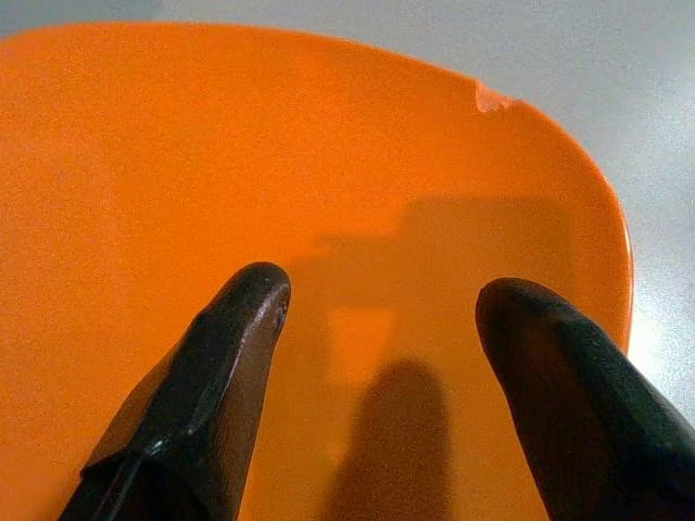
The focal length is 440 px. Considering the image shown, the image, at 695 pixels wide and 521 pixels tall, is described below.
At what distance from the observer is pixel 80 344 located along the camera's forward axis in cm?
11.3

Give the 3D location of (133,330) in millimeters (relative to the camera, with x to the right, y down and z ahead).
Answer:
(-57, 19, 116)

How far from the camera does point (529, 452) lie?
79 millimetres

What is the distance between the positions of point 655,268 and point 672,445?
102 millimetres

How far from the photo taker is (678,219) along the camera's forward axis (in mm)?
155

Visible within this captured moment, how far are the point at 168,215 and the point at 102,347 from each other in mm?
46

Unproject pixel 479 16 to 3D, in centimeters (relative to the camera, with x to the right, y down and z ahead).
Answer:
(7.0, -13.0, 23.4)

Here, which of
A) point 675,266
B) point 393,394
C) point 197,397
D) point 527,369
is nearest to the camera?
point 197,397

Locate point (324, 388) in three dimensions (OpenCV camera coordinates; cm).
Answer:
(-0.6, 3.1, 10.8)

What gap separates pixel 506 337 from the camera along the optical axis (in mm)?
90

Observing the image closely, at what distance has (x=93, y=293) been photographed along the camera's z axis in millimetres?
121

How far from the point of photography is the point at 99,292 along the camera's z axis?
4.79 inches

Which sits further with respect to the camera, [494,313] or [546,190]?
[546,190]

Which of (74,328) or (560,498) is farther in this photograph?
(74,328)

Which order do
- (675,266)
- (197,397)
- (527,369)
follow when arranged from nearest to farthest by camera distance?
1. (197,397)
2. (527,369)
3. (675,266)

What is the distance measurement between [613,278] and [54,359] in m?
0.151

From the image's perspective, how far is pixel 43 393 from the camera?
0.105 meters

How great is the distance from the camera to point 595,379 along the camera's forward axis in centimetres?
6.4

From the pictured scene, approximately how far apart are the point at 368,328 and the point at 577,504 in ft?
0.205

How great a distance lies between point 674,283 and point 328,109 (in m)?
0.129

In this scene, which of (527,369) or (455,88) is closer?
(527,369)

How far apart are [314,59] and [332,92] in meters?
0.017

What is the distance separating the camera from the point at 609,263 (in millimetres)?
127
